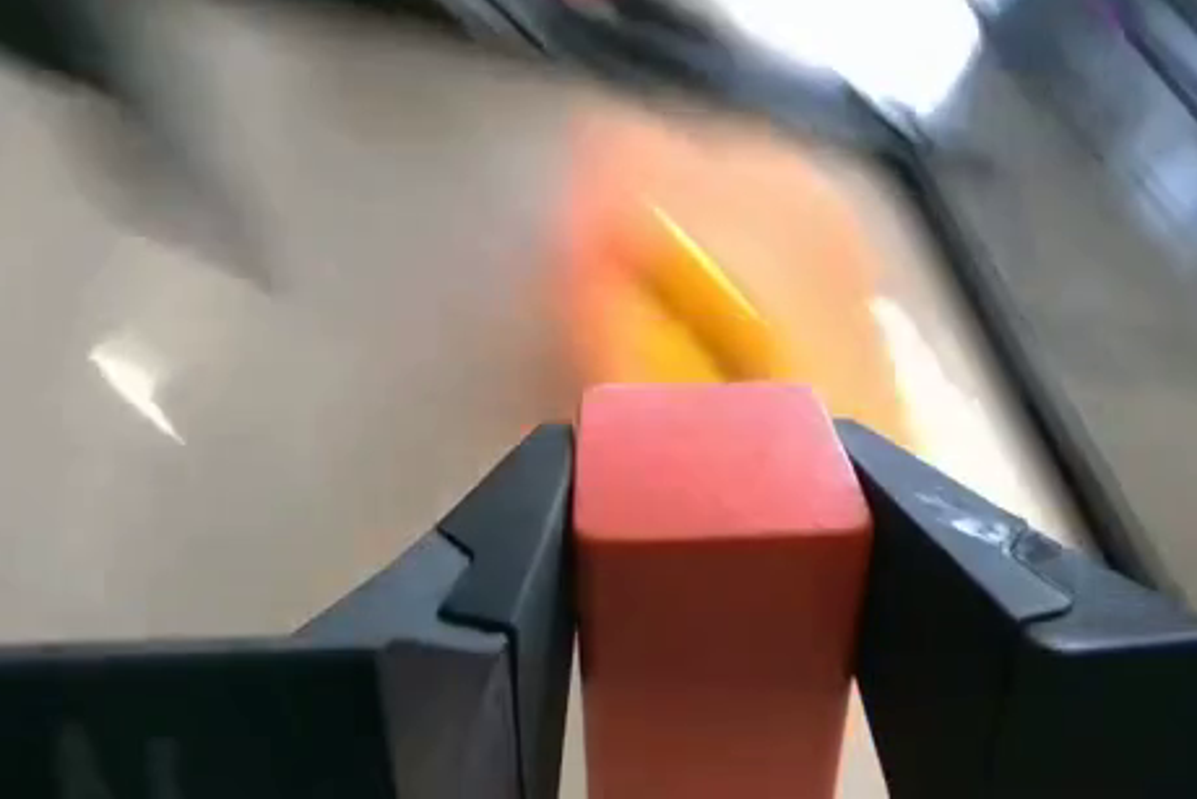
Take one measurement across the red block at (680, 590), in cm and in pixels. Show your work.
True size: about 2.9 cm
Endpoints: (578, 590), (862, 590)
Size in pixels = 862 - 578 = 284 px
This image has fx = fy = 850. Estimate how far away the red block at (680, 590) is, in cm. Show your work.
Distance from the camera = focal length * true size / size in pixels = 850 * 2.9 / 284 = 8.7 cm
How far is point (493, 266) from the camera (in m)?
0.38
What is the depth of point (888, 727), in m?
0.09
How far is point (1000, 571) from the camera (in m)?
0.07
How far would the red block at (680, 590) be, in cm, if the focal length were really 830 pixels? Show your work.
Distance from the camera = focal length * true size / size in pixels = 830 * 2.9 / 284 = 8.5 cm
